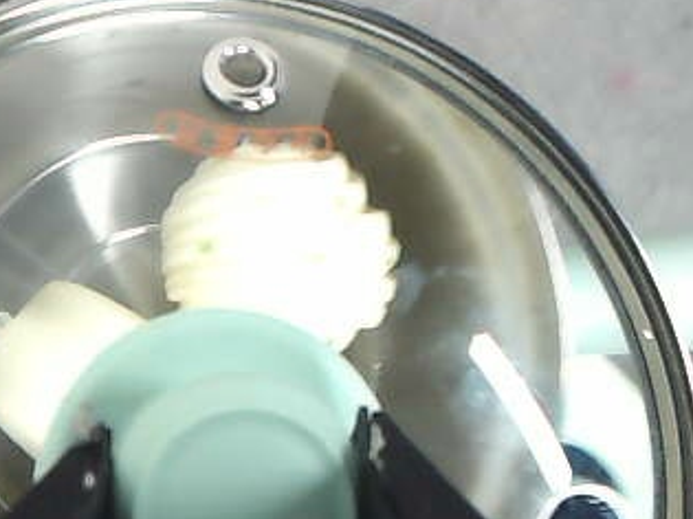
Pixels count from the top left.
Please tell me the depth of the spot at (685, 152) as seen from the camera. (Unit: cm) Leave out the unit. Answer: 39.7
What depth would a depth sensor at the camera report for the roll seen at (38, 361) in cm? Leave out the unit. Answer: 19.7
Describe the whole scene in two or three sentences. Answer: A shiny metal pot with a clear glass lid is seen from above, with pale, bun-like pieces inside, one of them ridged. A round mint-green object sits in front of the lid at the bottom of the view, with dark gripper parts on either side of it. The surface around the pot is grey, and there are pale green and white areas to the right.
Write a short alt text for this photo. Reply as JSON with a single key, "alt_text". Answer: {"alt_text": "Pale food pieces seen through the clear glass lid of a metal pot, with a round mint-green object in front"}
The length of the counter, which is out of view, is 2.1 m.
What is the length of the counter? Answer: 2.1 m
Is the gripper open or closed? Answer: Partly open, around the round green part
